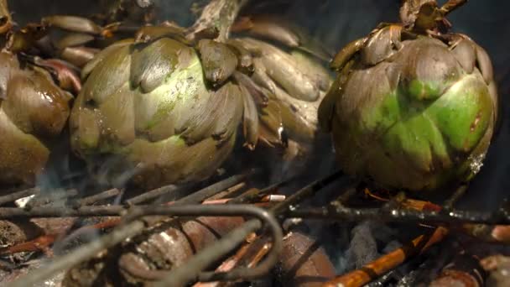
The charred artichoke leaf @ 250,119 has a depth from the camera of fifty-two centimetres.
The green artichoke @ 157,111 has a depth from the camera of forty-nine centimetres.
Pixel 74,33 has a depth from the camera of fifty-six centimetres.
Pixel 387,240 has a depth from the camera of fifty centimetres.
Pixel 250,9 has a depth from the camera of sixty centimetres.
